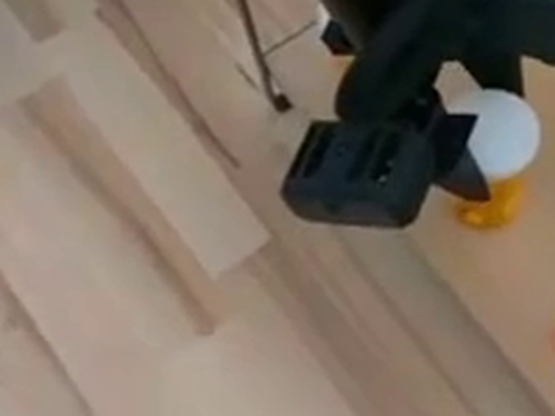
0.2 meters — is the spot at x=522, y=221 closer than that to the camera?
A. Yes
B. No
B

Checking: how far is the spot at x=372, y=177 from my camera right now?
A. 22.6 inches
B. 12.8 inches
B

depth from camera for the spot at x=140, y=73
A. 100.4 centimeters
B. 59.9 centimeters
B

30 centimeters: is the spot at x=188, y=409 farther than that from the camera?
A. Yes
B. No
A

